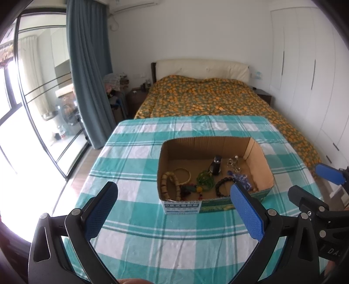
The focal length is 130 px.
What's the camera's distance to the cardboard box near [196, 148]? A rough figure will do.
The depth is 426 millimeters.

How far from point [183, 74] is the cardboard box near [196, 148]? A rough figure will do.
It's about 1969 millimeters.

Work out which of the bench near [139, 229] and point [233, 85] is closer to the camera.
It's the bench near [139, 229].

